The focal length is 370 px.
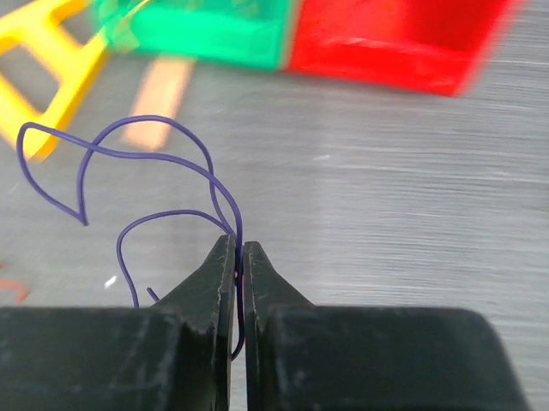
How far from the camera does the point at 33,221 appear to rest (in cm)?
25.0

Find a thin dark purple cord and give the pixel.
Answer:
(148, 117)

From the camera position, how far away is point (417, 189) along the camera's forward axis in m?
0.28

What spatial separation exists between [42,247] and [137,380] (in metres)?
0.27

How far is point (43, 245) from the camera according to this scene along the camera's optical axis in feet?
0.82

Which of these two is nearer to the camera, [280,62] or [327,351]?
[327,351]

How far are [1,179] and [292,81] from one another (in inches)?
8.74

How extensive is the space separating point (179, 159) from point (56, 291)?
0.13 metres

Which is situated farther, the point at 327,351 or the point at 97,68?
the point at 97,68

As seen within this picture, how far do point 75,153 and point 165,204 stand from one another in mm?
75

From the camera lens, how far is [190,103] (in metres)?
0.27

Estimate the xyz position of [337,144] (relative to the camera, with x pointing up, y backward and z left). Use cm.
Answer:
(4.5, -27.6, -4.6)

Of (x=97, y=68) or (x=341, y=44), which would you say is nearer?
(x=341, y=44)

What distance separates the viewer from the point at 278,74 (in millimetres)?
275

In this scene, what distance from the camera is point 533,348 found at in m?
0.28

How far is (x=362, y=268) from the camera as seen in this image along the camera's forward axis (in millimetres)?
271

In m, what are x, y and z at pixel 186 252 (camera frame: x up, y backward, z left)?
(-0.033, -0.259, 0.063)

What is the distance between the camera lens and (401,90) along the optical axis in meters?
0.28
